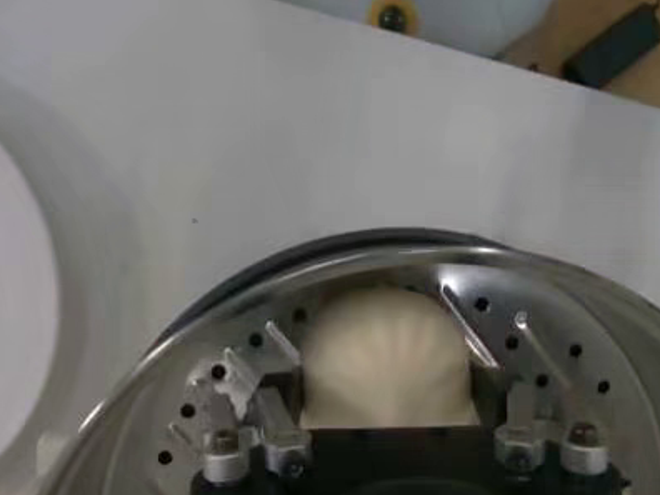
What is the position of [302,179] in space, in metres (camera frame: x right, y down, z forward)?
(-0.019, -0.048, 0.396)

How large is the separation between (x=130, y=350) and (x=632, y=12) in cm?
110.1

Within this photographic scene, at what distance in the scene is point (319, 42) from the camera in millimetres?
387

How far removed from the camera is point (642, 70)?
1067 millimetres

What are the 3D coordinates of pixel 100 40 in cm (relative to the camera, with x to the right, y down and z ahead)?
(-15.3, -13.8, 38.6)

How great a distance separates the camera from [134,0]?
384mm

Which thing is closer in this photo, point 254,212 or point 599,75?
point 254,212

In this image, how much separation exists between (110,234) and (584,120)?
0.349 m

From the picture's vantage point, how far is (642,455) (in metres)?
0.244

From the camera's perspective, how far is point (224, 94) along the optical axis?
39.0 cm

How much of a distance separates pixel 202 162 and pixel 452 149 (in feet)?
0.580

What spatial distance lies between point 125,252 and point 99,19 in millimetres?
157

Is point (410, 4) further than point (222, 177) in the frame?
Yes

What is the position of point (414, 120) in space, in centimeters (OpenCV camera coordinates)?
(6.1, -9.0, 39.3)

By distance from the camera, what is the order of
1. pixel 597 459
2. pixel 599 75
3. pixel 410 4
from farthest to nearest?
1. pixel 599 75
2. pixel 410 4
3. pixel 597 459

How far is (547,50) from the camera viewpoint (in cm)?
104.8

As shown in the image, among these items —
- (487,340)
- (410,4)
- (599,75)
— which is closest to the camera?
(487,340)

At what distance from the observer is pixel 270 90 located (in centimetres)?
39.0

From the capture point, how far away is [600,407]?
254mm

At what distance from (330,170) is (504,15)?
0.576 meters

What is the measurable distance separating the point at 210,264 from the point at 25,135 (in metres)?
0.149

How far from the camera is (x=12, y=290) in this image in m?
0.387

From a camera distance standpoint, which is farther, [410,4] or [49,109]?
[410,4]
